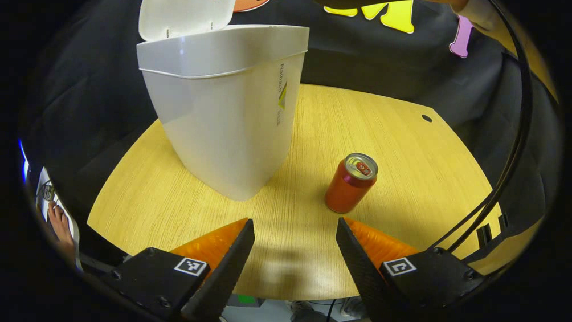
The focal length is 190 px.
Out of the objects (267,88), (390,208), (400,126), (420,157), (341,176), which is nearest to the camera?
(267,88)

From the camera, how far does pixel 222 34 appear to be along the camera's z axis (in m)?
0.098

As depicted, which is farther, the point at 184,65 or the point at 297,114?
the point at 297,114

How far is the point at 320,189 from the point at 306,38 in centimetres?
27.9

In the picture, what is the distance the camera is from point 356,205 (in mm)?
270

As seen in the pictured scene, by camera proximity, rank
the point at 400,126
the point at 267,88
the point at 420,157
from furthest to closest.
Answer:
the point at 400,126, the point at 420,157, the point at 267,88

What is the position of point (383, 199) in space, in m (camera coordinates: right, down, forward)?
(0.184, 0.086, 0.305)

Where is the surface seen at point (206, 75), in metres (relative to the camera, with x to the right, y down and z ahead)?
(-0.066, -0.076, 0.121)

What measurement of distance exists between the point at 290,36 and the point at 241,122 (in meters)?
0.124

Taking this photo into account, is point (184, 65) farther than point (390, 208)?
No

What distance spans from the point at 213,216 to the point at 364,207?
10.10 inches

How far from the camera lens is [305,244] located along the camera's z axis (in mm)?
245

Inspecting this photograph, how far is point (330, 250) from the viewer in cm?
23.7

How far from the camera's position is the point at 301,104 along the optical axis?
0.538 m

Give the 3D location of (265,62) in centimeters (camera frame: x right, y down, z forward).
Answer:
(-2.2, -10.5, 14.8)

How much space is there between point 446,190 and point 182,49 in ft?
1.823

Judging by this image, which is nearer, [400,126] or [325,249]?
[325,249]

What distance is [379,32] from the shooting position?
0.410 meters

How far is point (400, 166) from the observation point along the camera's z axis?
0.367 metres

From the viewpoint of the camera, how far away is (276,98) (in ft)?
0.688

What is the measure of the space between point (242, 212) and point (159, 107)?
21.5 centimetres

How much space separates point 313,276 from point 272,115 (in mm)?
255

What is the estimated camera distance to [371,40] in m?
0.442
